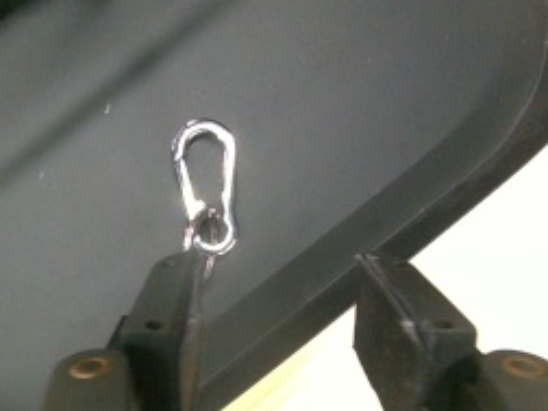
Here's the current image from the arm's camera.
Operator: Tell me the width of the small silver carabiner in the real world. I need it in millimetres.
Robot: 19
